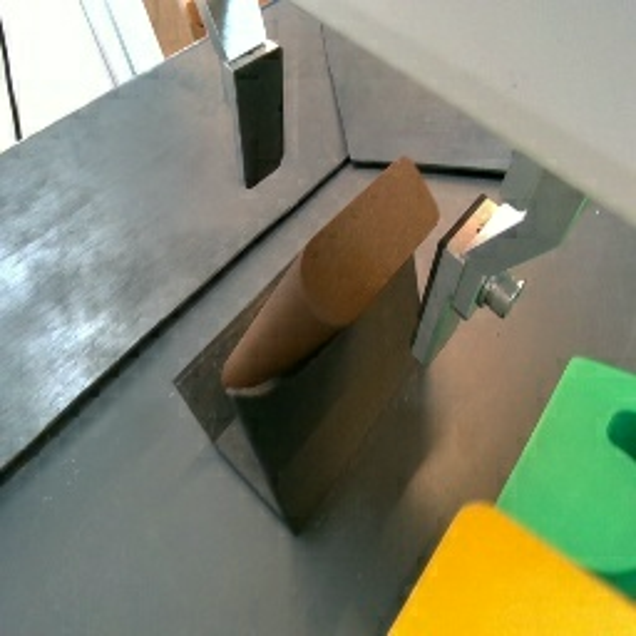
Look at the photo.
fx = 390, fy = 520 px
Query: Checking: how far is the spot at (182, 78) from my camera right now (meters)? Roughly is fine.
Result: 0.44 m
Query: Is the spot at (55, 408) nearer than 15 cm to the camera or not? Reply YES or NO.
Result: NO
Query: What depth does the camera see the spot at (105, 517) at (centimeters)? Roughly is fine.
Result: 24 cm
